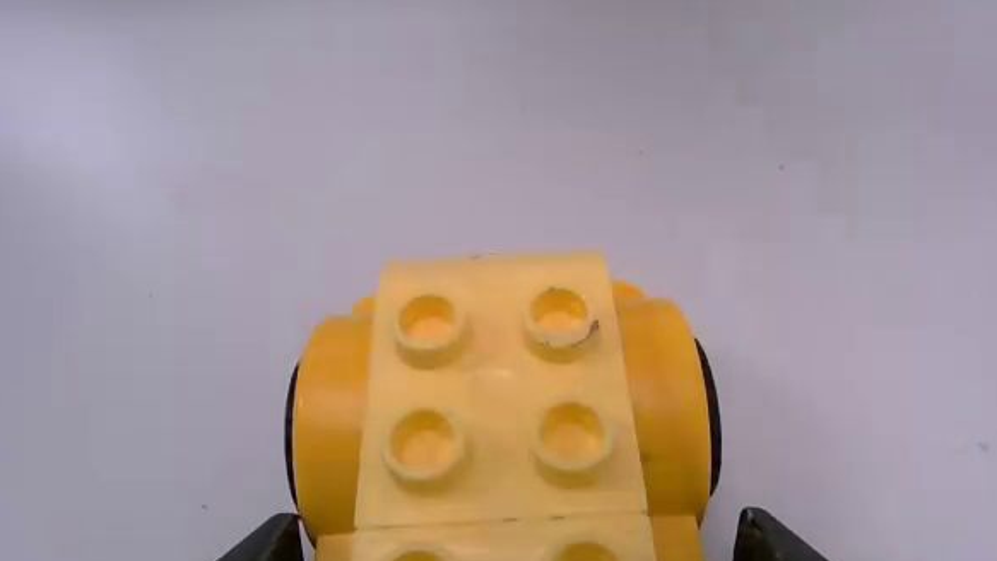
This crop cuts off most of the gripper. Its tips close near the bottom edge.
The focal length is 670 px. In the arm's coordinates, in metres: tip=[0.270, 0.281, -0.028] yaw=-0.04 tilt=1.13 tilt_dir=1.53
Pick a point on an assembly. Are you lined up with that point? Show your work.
Assembly: pixel (503, 452)
Where the gripper would land if it went straight down: (523, 551)
Gap right in the image ≈ -0.001 m
Gap up in the image ≈ 0.001 m
Image right, in the arm's axes = (cos(yaw), sin(yaw)) = (cos(-0.04), sin(-0.04)) = (0.999, -0.040)
Image up, in the arm's axes = (-sin(yaw), cos(yaw)) = (0.040, 0.999)
Move = gap right · image right + gap up · image up = -0.001 · (0.999, -0.040) + 0.001 · (0.040, 0.999) = (-0.001, 0.001) m
New position = tip + move = (0.270, 0.281) + (-0.001, 0.001) = (0.269, 0.282) m
Distance to move = √((-0.001)² + 0.001²) = 0.001 m
Lined up (within 0.02 m)? 0.001 < 0.02, so yes
